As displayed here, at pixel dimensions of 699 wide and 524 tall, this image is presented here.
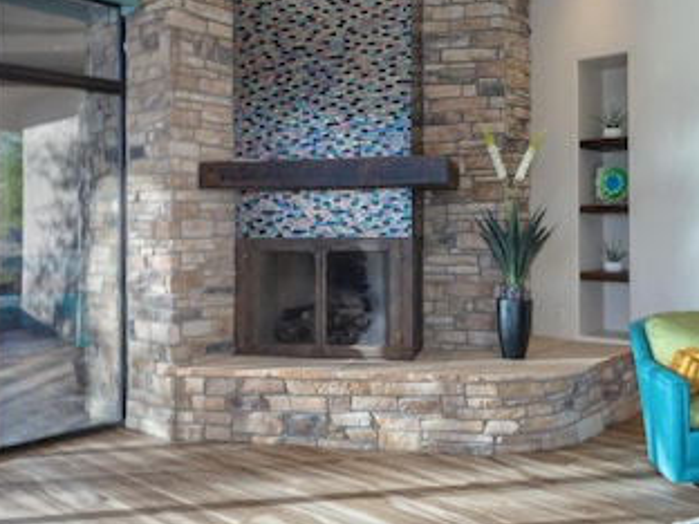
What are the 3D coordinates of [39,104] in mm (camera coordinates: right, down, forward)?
(-1979, -1009, 5196)

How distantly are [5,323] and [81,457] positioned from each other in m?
0.97

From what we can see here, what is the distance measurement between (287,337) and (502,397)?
1.60 m

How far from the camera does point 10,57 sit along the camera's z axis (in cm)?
502

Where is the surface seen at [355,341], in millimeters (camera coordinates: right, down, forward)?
(44, 551, 5484)

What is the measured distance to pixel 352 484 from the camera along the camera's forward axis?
167 inches

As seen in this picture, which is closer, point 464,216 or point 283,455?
point 283,455

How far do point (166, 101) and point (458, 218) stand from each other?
2222 millimetres

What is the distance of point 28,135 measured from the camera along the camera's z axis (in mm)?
5136

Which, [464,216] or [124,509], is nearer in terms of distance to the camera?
[124,509]

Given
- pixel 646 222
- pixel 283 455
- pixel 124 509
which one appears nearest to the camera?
pixel 124 509

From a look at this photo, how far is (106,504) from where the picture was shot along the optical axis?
3988mm

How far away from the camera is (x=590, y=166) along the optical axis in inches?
249

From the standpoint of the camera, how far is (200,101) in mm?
5445

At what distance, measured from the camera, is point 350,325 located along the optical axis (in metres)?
5.50

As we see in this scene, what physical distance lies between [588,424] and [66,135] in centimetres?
393

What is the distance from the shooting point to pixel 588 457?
4698mm

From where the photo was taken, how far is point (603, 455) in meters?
4.74

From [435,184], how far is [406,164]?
23 centimetres

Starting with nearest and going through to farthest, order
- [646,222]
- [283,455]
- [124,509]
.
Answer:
[124,509], [283,455], [646,222]

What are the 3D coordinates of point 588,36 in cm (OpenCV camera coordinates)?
(185, -174, 609)

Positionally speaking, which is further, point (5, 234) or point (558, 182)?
point (558, 182)

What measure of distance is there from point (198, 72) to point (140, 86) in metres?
0.42
